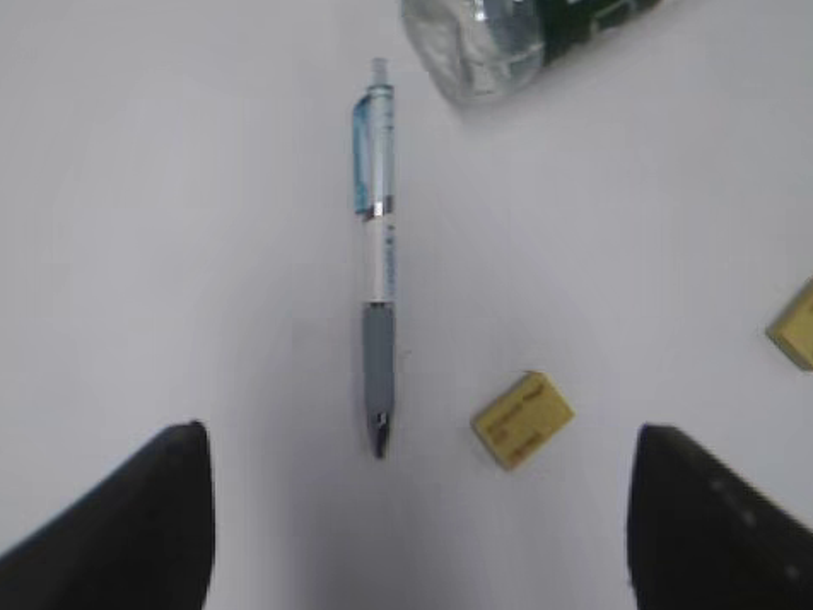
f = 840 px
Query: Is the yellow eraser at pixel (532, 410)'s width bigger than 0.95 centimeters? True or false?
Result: True
